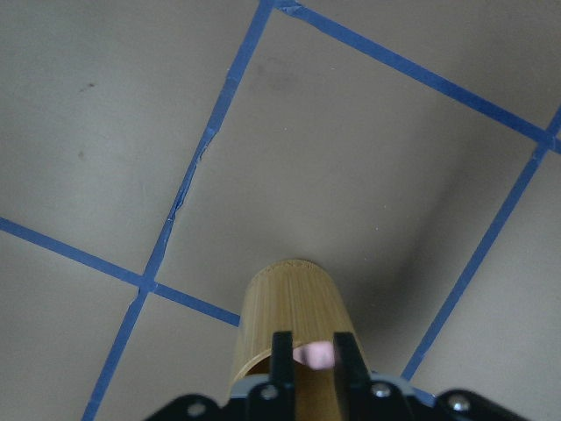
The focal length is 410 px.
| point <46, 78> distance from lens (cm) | 29.6 |
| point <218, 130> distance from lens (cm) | 30.7 |
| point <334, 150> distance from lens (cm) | 31.2 |
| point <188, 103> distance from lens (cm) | 30.2 |
